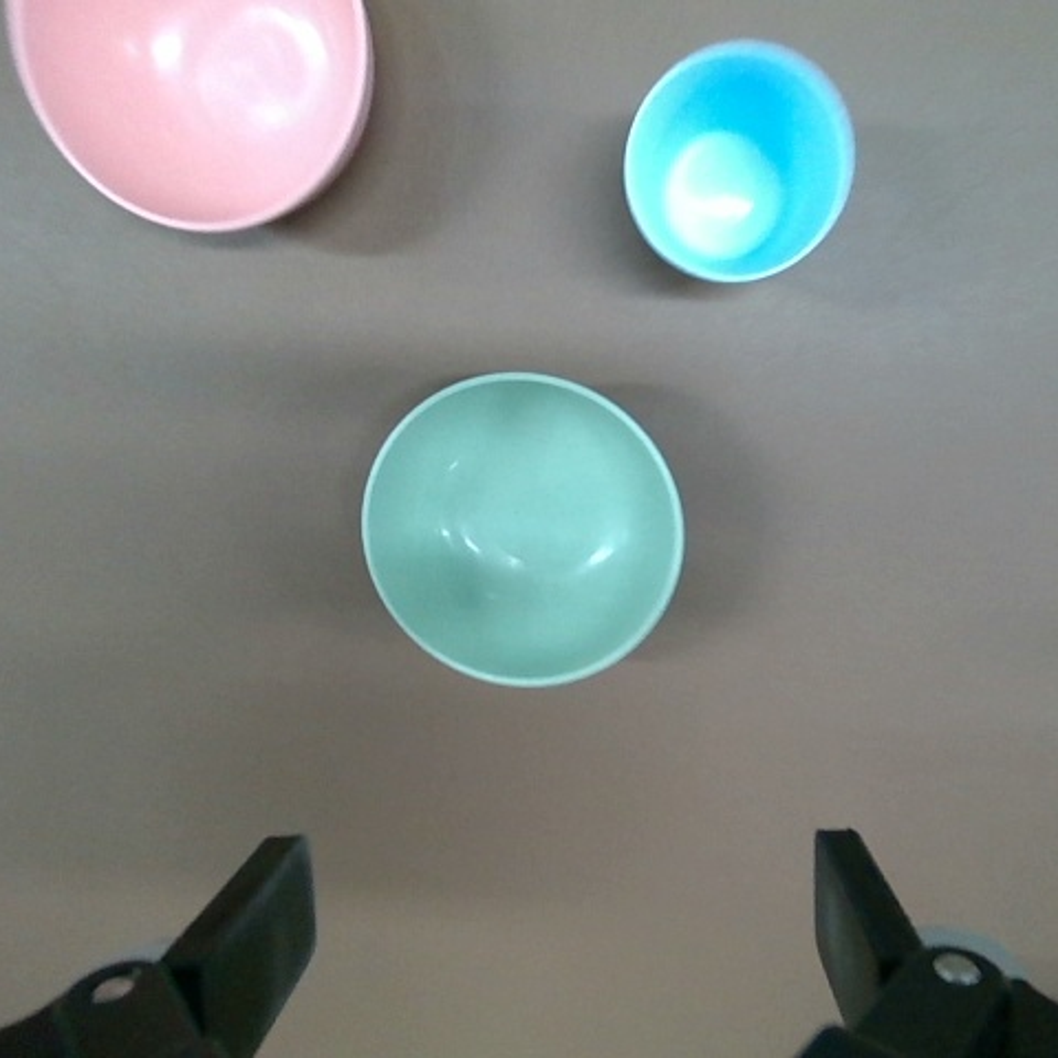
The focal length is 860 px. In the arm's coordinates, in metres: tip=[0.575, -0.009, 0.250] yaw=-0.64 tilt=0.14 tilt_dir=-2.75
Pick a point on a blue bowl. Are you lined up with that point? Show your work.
Blue bowl: pixel (741, 148)
Spot straight below the gripper: (631, 540)
Gap right in the image ≈ 0.047 m
Gap up in the image ≈ 0.170 m
Image right, in the arm's axes = (cos(yaw), sin(yaw)) = (cos(-0.64), sin(-0.64)) = (0.802, -0.597)
Image up, in the arm's axes = (-sin(yaw), cos(yaw)) = (0.597, 0.802)
Move = gap right × image right + gap up × image up = 0.047 × (0.802, -0.597) + 0.170 × (0.597, 0.802) = (0.139, 0.108) m
Target = tip + move = (0.575, -0.009) + (0.139, 0.108) = (0.714, 0.099) m
Distance to move = √(0.139² + 0.108²) = 0.176 m
Lined up (within 0.02 m)? 0.176 ≥ 0.02, so no
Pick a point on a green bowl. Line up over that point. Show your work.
Green bowl: pixel (521, 508)
Spot straight below the gripper: (631, 540)
Gap right in the image ≈ -0.053 m
Gap up in the image ≈ 0.013 m
Image right, in the arm's axes = (cos(yaw), sin(yaw)) = (cos(-0.64), sin(-0.64)) = (0.802, -0.597)
Image up, in the arm's axes = (-sin(yaw), cos(yaw)) = (0.597, 0.802)
Move = gap right × image right + gap up × image up = -0.053 × (0.802, -0.597) + 0.013 × (0.597, 0.802) = (-0.035, 0.042) m
Target = tip + move = (0.575, -0.009) + (-0.035, 0.042) = (0.540, 0.033) m
Distance to move = √((-0.035)² + 0.042²) = 0.055 m
Lined up before the move (within 0.02 m)? 0.055 ≥ 0.02, so no
